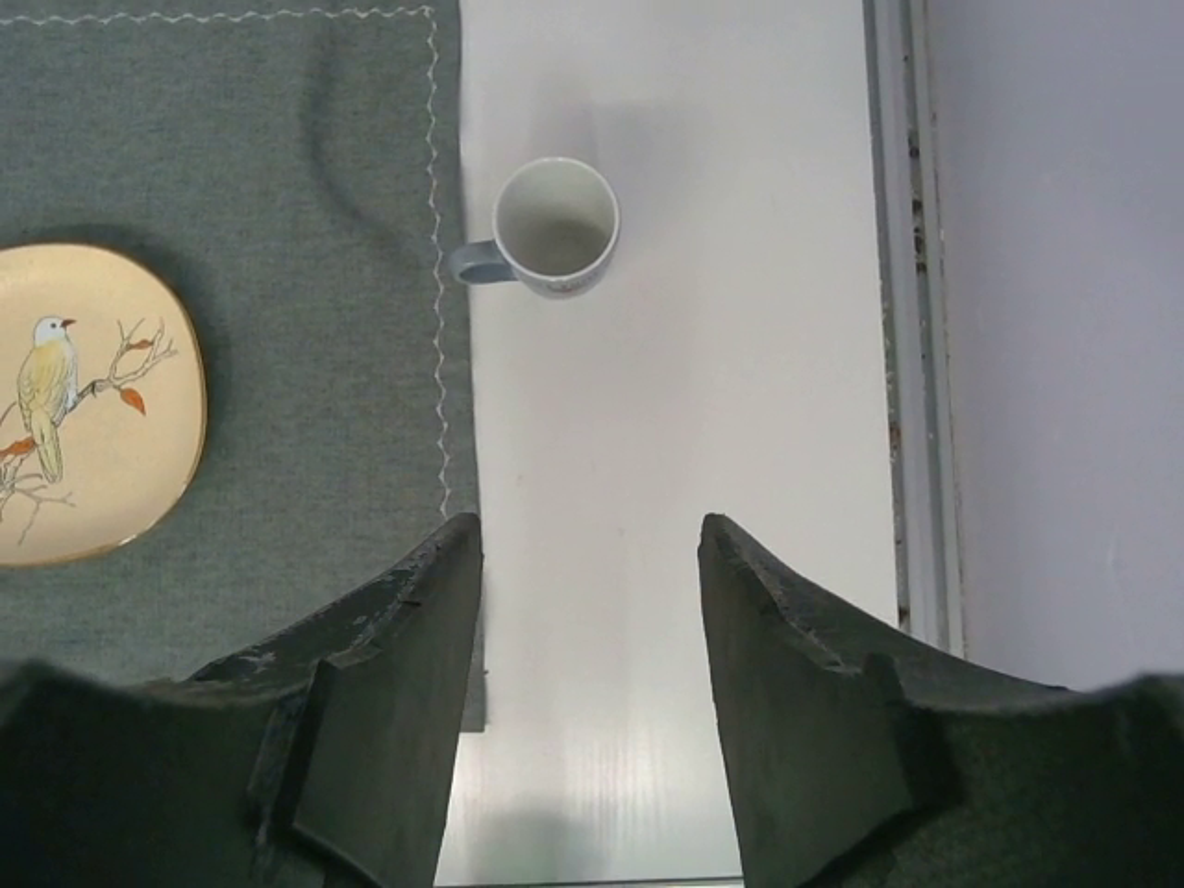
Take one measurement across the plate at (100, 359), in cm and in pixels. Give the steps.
Real span: about 18.7 cm
Edge pixels: (102, 250), (102, 552)
Apparent span = 552 - 250 = 302 px
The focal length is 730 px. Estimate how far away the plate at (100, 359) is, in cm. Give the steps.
Distance from the camera = focal length * real span / apparent span = 730 * 18.7 / 302 = 45.2 cm
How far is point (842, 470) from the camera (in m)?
0.468
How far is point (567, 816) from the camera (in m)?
0.450
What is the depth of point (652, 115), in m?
0.480
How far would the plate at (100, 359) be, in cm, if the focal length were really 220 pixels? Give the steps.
Distance from the camera = focal length * real span / apparent span = 220 * 18.7 / 302 = 13.6 cm
